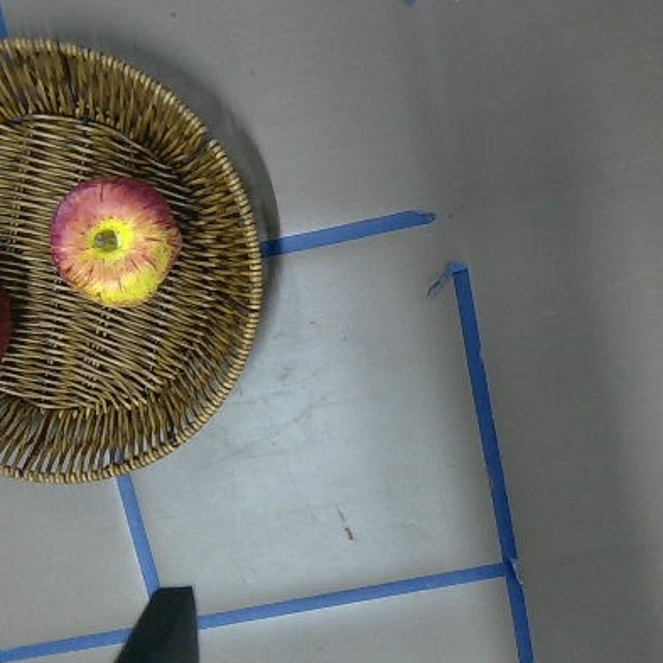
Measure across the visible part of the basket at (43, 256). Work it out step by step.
Physical span ≈ 24.8 cm
Edge pixels: (43, 41), (43, 479)
Span in the image = 479 - 41 = 438 px
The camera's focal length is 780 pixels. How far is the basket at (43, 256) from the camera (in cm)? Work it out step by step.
Depth = focal length · physical span / span in the image = 780 · 24.8 / 438 = 44.2 cm
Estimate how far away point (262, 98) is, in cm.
45.7
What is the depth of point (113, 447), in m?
0.474
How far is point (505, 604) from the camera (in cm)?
52.1
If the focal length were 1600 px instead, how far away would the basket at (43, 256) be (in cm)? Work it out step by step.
Depth = focal length · physical span / span in the image = 1600 · 24.8 / 438 = 90.6 cm
